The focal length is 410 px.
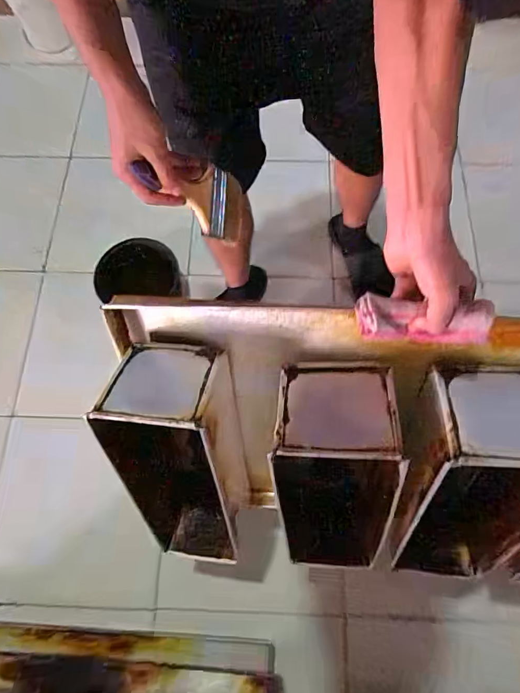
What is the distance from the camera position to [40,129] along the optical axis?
1616mm

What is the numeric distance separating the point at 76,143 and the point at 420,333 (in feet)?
4.36

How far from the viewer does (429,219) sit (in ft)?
1.24

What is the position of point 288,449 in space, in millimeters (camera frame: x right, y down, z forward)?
(29, 104, 417)

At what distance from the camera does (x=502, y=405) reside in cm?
48.9

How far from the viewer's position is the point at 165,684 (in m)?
0.74

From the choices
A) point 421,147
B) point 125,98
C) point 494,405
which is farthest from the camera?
point 494,405

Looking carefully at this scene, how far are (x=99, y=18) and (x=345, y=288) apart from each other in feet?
2.69

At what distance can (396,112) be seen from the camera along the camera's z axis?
37.7cm

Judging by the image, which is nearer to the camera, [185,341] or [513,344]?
[513,344]

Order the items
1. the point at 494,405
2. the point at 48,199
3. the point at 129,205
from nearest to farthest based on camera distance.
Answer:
the point at 494,405
the point at 48,199
the point at 129,205

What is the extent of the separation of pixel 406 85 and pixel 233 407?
1.404ft

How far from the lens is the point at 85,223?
130.3 centimetres

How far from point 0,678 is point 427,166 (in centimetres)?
101.9

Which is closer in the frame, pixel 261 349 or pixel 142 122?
pixel 142 122

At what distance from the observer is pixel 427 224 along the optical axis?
1.245ft

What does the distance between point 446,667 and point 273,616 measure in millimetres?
553

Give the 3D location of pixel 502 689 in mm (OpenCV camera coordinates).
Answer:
(569, 805, 984)

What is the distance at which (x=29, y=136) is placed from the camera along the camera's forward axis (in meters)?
1.59

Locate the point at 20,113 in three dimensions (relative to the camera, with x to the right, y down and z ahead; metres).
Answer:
(-0.915, -0.890, 1.567)

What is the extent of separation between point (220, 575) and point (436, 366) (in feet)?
2.37

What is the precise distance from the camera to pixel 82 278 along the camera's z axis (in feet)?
4.26

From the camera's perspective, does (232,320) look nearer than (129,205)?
Yes
